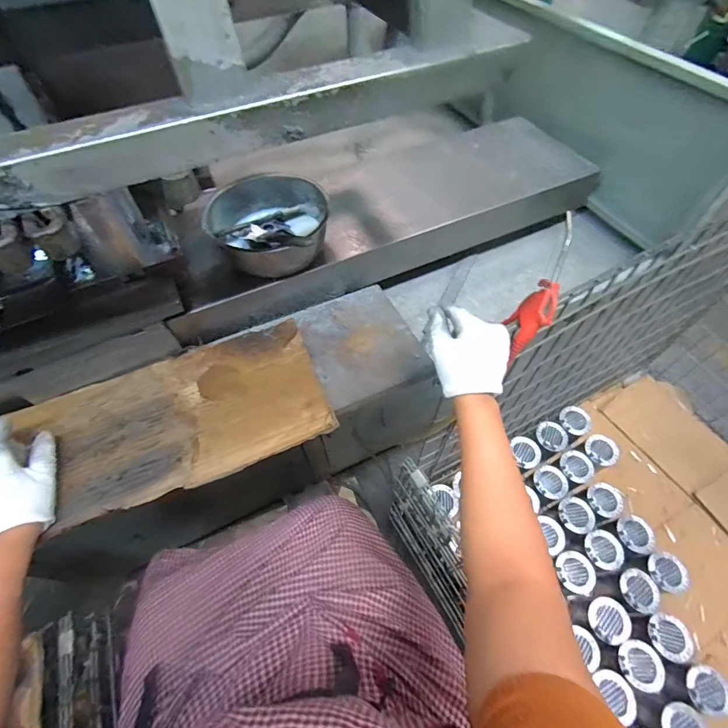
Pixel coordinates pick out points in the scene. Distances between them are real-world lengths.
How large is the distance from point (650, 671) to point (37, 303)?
1.280 metres

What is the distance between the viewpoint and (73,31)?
0.498m

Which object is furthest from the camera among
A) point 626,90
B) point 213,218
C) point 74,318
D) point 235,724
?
point 626,90

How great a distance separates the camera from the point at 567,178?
2.406ft

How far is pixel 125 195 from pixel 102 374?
0.858 ft

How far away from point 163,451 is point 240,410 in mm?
109

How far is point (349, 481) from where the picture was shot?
118.7cm

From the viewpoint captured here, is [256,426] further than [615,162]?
No

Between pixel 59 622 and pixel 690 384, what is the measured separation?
5.732 ft

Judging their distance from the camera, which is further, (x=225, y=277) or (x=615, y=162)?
(x=615, y=162)

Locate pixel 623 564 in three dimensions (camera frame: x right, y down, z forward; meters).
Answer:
(0.615, 0.474, 0.915)

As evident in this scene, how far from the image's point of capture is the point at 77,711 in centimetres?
63.2

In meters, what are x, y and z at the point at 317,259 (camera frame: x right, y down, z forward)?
(-0.075, -0.167, 0.622)

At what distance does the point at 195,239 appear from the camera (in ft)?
2.129

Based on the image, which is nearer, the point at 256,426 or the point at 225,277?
the point at 256,426

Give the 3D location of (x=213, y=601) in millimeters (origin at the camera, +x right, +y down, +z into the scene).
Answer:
(-208, 328, 534)

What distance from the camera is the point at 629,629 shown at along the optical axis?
2.773 feet

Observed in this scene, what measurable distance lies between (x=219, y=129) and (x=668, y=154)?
0.736 metres

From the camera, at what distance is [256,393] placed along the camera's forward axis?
556 millimetres

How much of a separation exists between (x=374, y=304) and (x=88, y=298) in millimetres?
412

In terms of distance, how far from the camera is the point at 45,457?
479mm

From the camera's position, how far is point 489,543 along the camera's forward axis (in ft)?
1.156

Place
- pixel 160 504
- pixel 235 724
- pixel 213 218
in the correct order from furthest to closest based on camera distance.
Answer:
pixel 160 504
pixel 213 218
pixel 235 724
